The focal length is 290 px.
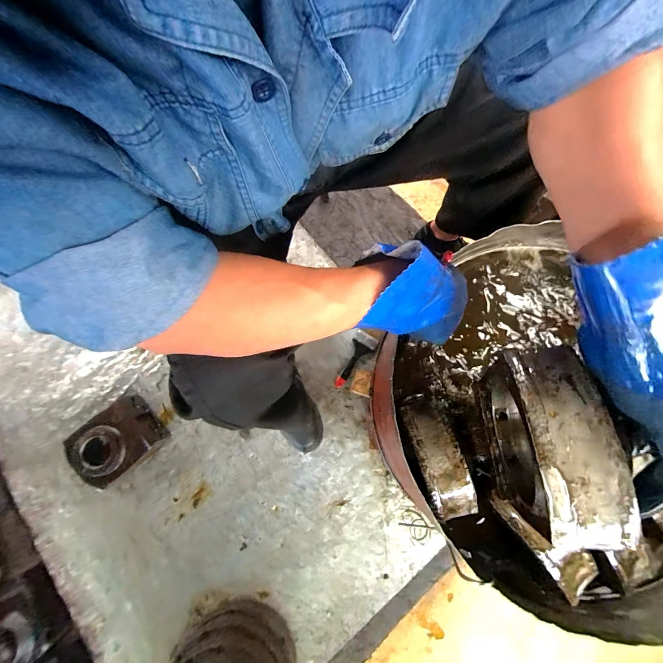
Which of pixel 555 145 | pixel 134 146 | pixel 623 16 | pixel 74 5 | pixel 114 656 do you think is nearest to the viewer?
pixel 74 5

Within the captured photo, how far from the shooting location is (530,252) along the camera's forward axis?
1.809 feet

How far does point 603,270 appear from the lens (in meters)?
0.199

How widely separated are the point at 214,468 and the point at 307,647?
46.8 centimetres

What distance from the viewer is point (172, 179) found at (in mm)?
193

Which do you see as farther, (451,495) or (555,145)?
(451,495)

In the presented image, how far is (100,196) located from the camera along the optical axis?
168mm

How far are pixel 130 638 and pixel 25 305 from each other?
0.954 metres

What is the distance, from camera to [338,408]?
30.93 inches

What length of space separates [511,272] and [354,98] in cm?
44.3

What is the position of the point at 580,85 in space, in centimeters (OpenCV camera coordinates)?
(19.8, -19.6, 23.0)

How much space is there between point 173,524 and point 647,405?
99.6 cm

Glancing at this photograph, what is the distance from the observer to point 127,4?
5.01 inches

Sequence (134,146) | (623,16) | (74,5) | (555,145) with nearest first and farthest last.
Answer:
(74,5), (134,146), (623,16), (555,145)

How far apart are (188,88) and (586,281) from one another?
309 millimetres

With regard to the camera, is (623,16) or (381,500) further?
(381,500)

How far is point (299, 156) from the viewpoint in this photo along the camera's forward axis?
27.9 centimetres

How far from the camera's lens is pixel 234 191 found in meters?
0.269

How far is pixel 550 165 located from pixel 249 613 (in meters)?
0.999

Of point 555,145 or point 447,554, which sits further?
point 447,554

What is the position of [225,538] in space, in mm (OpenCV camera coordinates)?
(-280, 548, 768)

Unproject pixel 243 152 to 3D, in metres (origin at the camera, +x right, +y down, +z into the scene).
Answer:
(-0.070, -0.143, 0.231)

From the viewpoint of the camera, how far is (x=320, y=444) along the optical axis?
0.755 meters
